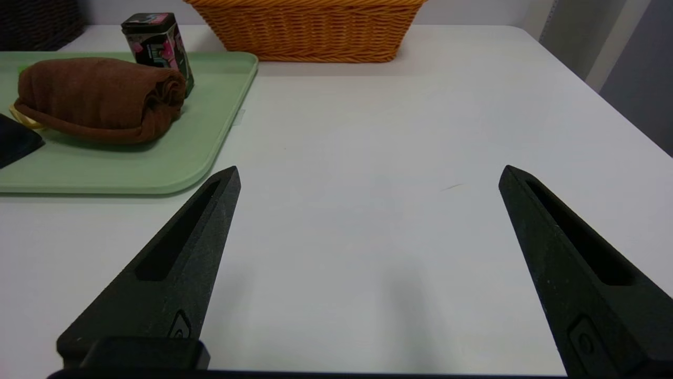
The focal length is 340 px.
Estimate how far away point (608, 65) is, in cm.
55.8
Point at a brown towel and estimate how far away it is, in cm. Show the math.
Position in the image: (108, 100)
Endpoints: (92, 139), (106, 58)
Size in pixels = sqrt((106 - 92)**2 + (139 - 58)**2) = 82 px
Real size ~ 7.0 cm
Distance from the camera = focal length * real size / size in pixels = 340 * 7.0 / 82 = 29.0 cm
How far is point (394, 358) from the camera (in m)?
0.174
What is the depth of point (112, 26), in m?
0.565
